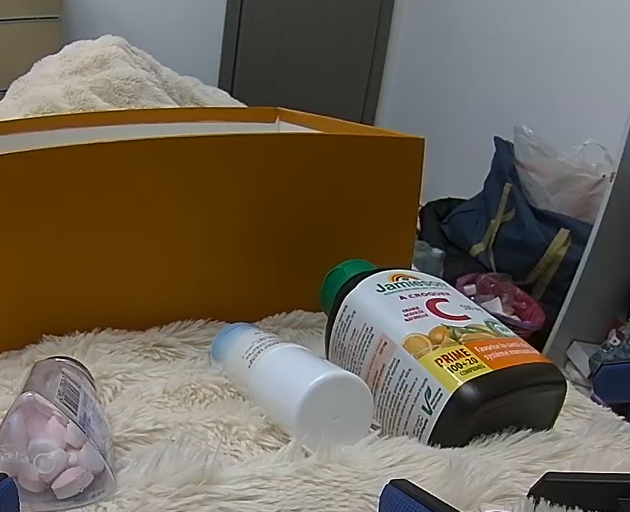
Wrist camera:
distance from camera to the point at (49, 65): 0.8 m
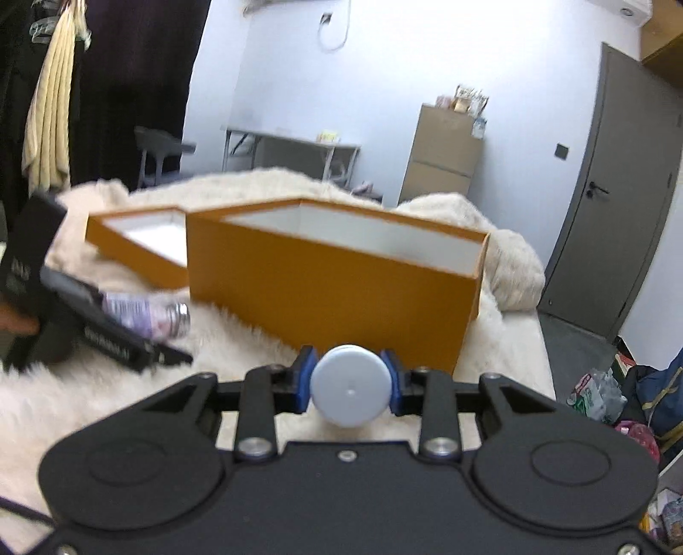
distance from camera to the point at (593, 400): 1.0 m
